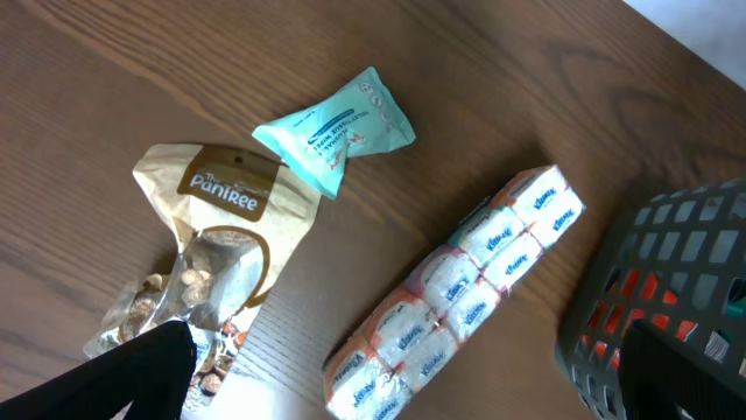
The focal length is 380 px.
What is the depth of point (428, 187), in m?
0.379
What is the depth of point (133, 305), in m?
0.280
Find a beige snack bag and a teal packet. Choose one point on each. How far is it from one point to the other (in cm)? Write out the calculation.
Beige snack bag: at (234, 204), depth ≈ 31.0 cm
Teal packet: at (353, 126), depth ≈ 32.6 cm
Difference in the image plane ≈ 11.8 cm
Depth difference = 32.6 − 31.0 = 1.6 cm
Straight-line distance = √(difference in the image plane² + depth difference²) = √(11.8² + 1.6²) = 11.9 cm
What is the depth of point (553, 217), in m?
0.318
